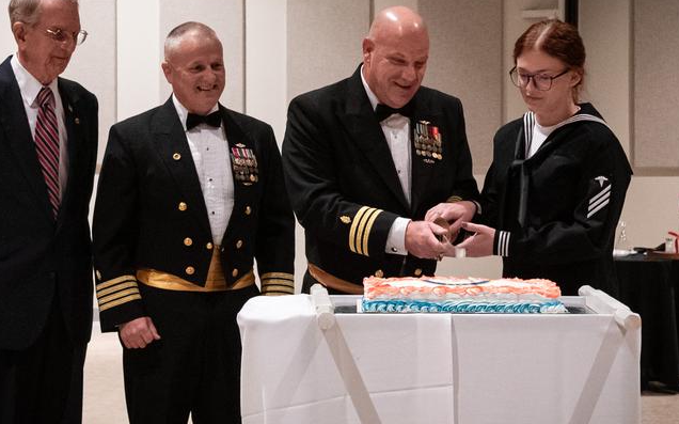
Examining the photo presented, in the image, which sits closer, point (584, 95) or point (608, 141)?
point (608, 141)

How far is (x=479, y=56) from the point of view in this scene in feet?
24.6

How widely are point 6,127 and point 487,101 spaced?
539cm

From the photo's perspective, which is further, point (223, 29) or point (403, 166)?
point (223, 29)

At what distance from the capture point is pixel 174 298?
8.42 ft

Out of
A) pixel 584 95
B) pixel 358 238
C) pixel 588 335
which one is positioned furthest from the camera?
pixel 584 95

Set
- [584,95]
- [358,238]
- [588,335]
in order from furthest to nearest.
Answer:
[584,95]
[358,238]
[588,335]

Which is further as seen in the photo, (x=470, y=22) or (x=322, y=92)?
(x=470, y=22)

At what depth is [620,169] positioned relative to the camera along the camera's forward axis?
2.33 meters

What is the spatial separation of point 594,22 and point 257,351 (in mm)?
6358

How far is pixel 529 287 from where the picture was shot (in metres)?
1.96

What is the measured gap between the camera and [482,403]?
71.9 inches

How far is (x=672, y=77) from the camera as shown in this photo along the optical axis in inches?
299

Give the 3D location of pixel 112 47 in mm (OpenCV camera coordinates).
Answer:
(-1658, -1202, 7422)

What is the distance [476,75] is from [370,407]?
5.93 metres

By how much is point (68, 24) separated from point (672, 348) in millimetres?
3729

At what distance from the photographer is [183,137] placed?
8.65 ft

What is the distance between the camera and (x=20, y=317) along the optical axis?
2488 mm

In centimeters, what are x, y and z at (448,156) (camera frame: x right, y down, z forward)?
(27, -14, 252)

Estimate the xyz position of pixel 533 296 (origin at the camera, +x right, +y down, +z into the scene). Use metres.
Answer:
(0.35, 0.15, 1.88)

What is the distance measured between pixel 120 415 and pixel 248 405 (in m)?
3.01

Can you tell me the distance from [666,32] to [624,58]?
0.36m

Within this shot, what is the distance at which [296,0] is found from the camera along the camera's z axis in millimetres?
7436
